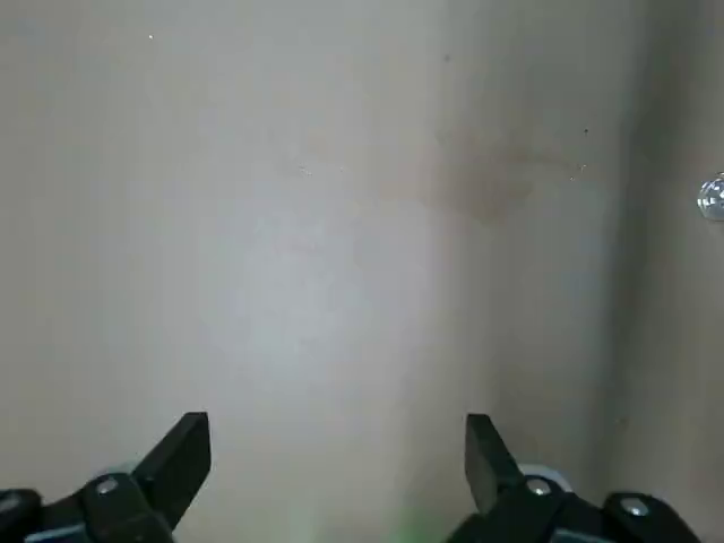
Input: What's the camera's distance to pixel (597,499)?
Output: 63.7 cm
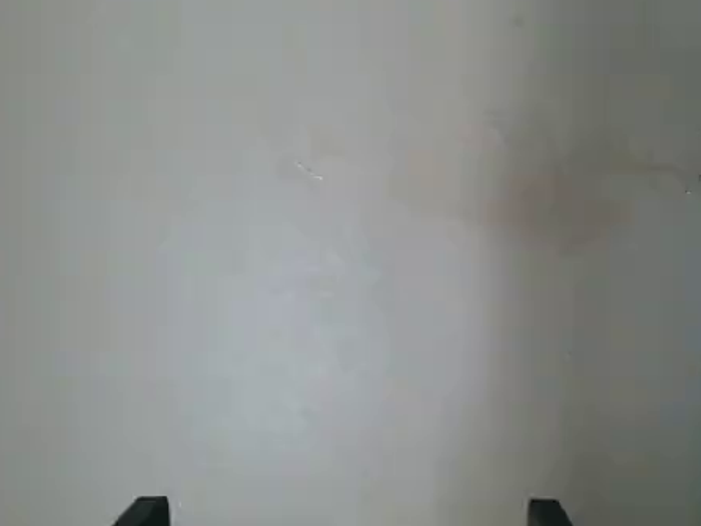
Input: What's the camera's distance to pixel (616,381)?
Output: 56.1 cm
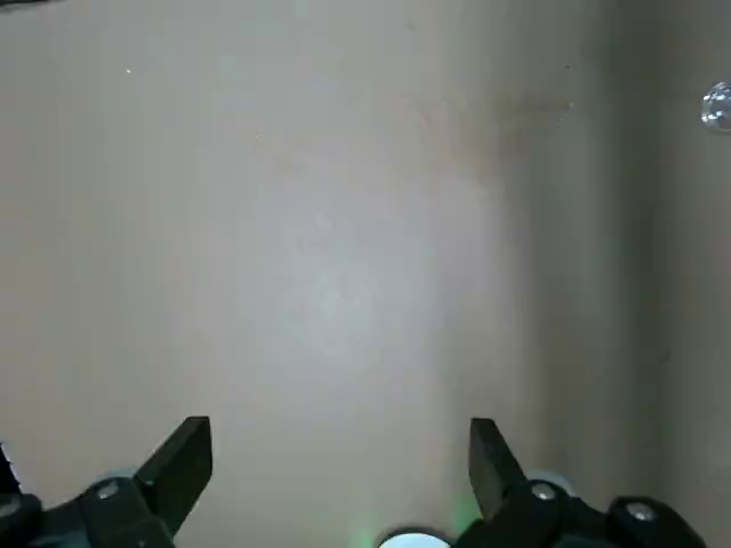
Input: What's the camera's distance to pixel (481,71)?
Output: 52.9 cm
